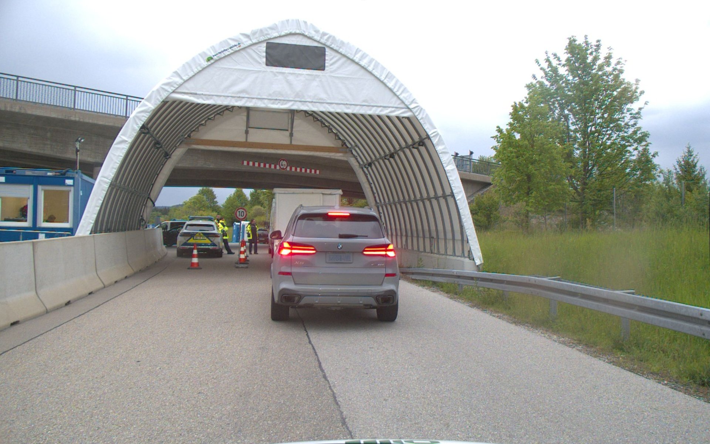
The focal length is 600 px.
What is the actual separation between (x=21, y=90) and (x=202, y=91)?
57.2ft

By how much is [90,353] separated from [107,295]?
5635mm

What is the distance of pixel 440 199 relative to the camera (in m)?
19.1

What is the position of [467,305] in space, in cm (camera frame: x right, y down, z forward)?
(210, 161, 1168)

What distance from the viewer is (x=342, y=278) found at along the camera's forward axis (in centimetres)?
854

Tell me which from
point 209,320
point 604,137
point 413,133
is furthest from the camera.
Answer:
point 604,137

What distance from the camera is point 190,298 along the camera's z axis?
38.5ft

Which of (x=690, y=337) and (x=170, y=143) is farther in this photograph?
(x=170, y=143)

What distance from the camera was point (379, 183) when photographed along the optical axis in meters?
25.3

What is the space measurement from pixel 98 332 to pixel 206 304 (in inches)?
117

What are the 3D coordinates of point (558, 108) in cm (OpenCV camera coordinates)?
(1071, -567, 3239)

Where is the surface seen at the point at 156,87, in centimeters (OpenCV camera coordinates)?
(-522, -319, 1523)

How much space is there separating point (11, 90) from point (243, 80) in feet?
59.2

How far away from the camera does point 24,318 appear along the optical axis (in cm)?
890

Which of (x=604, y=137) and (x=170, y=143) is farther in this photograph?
(x=604, y=137)

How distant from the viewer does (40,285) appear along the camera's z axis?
9.95 metres

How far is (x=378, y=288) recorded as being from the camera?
8.53 metres

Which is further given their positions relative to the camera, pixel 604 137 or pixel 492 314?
pixel 604 137

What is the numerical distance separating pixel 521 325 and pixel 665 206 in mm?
13238

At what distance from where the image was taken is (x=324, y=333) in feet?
27.3

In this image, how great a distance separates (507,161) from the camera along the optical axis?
2625 cm

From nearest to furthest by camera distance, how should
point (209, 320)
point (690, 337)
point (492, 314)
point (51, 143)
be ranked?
point (690, 337)
point (209, 320)
point (492, 314)
point (51, 143)

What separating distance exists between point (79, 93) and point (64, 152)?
333cm
